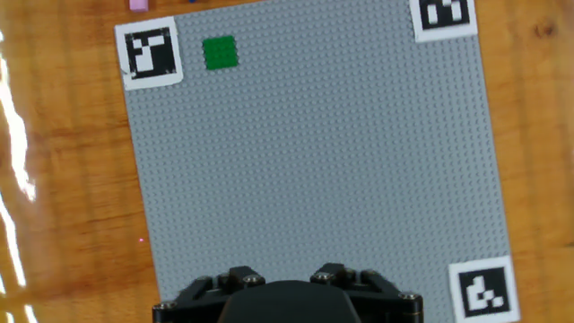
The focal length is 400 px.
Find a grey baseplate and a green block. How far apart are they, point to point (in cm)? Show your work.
Grey baseplate: pixel (316, 156), depth: about 43.8 cm
Green block: pixel (220, 50), depth: about 43.6 cm
Offset across the image: about 15.4 cm
Depth offset = 43.8 - 43.6 = 0.2 cm
Distance = sqrt(offset across the image^2 + depth offset^2) = sqrt(15.4^2 + 0.2^2) = 15.4 cm
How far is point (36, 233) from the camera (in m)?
0.458
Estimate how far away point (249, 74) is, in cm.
43.7
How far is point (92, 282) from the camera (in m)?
0.457
